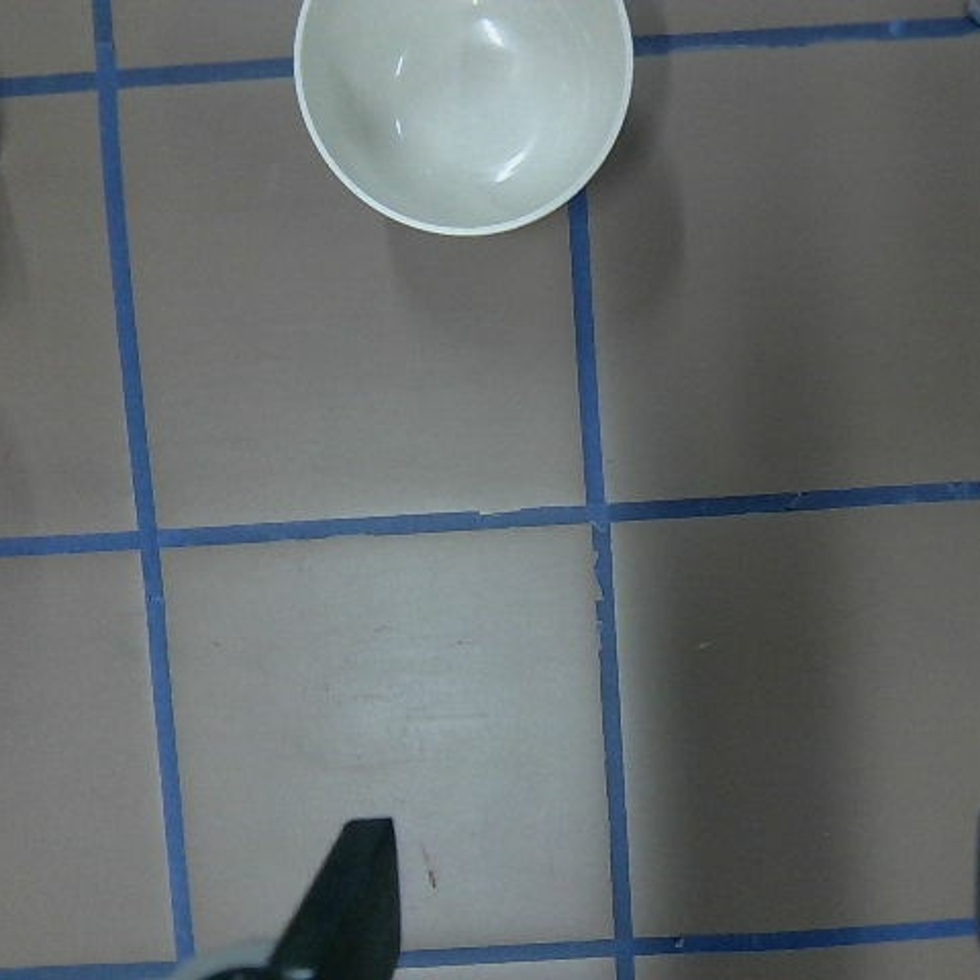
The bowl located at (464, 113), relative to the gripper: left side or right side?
left
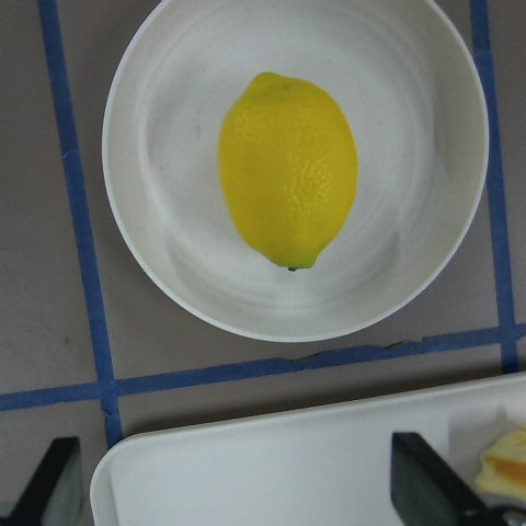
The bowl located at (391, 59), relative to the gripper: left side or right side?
right
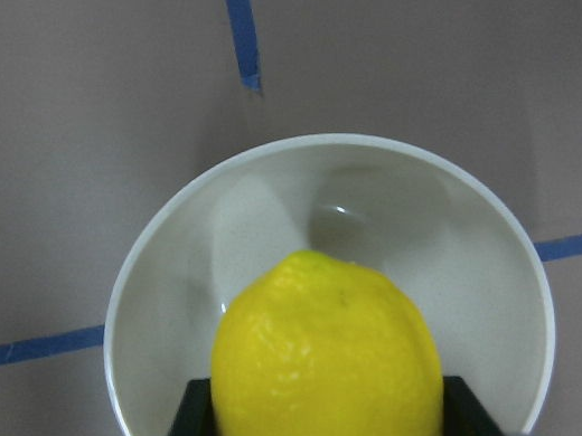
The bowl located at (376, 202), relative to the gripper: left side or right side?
right
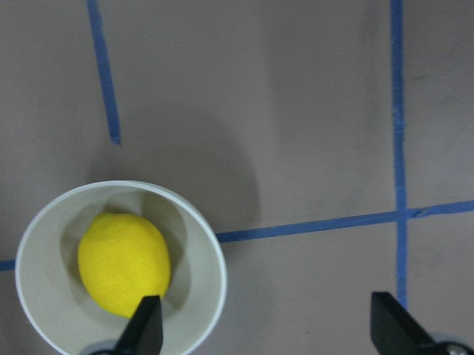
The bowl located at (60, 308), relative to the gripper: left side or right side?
left
